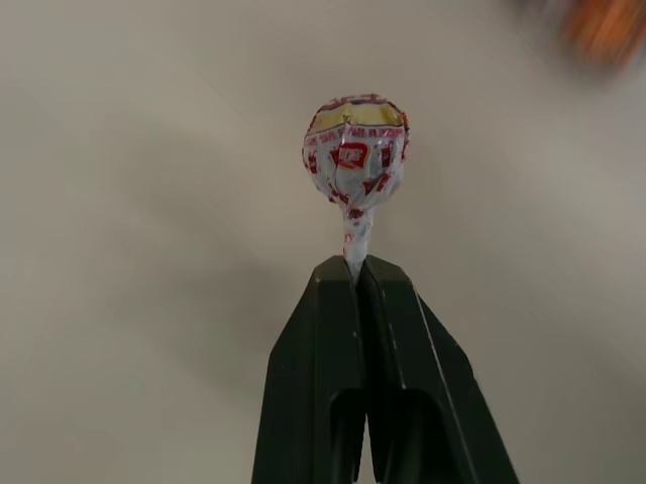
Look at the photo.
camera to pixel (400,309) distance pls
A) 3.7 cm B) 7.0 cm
B
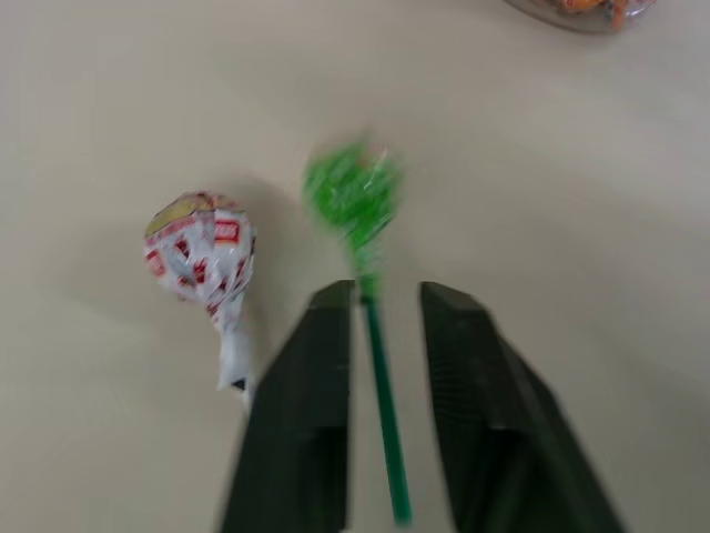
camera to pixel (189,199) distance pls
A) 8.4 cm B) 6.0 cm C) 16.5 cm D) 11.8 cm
D
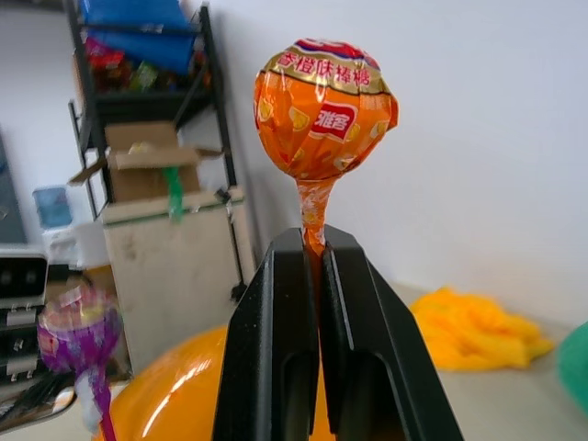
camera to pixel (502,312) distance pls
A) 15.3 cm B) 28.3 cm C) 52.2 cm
C
